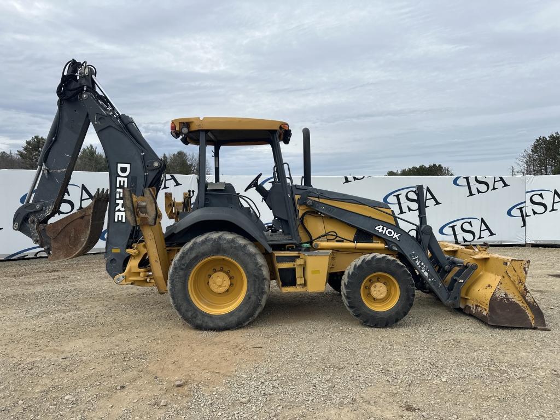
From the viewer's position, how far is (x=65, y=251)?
17.0ft

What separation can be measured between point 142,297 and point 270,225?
2567 millimetres

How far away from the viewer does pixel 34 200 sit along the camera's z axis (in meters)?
5.12

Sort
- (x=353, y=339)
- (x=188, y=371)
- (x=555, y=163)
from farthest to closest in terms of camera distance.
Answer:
(x=555, y=163)
(x=353, y=339)
(x=188, y=371)

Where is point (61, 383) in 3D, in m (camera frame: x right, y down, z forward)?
(-1.92, 1.53, 3.48)

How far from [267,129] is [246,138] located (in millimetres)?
460

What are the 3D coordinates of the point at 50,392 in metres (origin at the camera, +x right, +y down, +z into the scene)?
(-1.93, 1.53, 3.31)

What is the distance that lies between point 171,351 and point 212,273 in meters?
1.08

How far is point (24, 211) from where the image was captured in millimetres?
5090

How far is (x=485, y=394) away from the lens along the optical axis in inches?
129

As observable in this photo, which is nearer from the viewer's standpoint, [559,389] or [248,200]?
[559,389]

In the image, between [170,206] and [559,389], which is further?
[170,206]

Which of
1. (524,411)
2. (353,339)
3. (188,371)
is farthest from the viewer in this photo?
(353,339)

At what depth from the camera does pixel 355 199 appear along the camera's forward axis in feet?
18.0

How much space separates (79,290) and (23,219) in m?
2.51

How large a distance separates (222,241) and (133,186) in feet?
4.55

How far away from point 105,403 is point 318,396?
5.61ft

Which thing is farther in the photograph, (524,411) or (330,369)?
(330,369)

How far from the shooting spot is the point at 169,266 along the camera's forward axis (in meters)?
5.12

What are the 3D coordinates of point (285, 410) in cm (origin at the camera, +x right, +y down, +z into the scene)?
(4, 155, 306)

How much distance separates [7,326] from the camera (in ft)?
16.6

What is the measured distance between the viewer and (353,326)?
4961 millimetres

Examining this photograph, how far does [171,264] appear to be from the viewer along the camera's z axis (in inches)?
187
